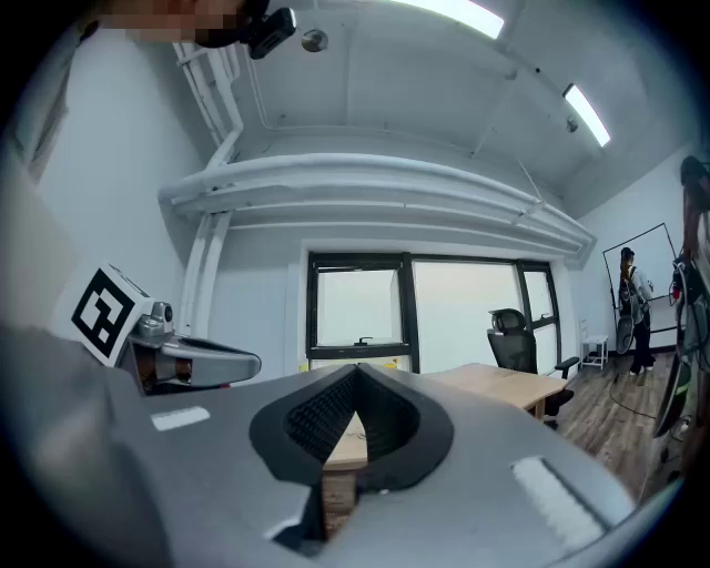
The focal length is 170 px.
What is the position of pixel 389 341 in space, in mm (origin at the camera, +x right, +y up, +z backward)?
(292, -537, -1454)

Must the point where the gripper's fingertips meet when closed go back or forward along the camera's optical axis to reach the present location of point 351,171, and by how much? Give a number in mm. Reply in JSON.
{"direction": "forward", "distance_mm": 760}

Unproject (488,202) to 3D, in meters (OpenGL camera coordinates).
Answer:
(1.091, 0.665, -1.106)

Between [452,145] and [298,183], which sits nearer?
[298,183]

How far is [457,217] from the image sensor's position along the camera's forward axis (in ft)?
4.513

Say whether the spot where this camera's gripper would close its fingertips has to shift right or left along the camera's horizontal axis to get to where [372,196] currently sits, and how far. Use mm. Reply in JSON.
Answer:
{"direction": "right", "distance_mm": 106}

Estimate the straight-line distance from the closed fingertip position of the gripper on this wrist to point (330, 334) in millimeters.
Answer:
1410

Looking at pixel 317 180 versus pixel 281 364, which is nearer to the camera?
pixel 317 180

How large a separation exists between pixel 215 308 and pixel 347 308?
3.603 ft

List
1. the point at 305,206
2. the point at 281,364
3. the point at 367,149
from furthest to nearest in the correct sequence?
the point at 367,149 > the point at 305,206 > the point at 281,364

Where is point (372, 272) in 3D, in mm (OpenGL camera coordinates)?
(138, 93, -1586)

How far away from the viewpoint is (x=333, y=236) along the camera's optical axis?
4.228ft

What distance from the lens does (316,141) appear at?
1.395 m

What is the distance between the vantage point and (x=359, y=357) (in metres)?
1.340

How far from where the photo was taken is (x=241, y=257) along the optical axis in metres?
1.182

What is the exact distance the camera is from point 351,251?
1.540 m

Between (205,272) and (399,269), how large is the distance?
5.199 feet

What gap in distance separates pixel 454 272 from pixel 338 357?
144.1cm

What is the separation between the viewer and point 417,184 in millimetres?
1046

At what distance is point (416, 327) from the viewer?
1400 millimetres

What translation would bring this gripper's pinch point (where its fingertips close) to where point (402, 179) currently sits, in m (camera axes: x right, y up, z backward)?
(0.283, 0.694, -0.821)

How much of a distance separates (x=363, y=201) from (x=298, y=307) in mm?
878

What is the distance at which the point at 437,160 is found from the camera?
1491mm

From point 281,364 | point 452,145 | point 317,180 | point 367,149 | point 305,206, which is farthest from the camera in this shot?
point 452,145

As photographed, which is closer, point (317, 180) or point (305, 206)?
point (317, 180)

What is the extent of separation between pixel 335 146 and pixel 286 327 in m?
1.710

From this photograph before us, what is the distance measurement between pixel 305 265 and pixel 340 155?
869 millimetres
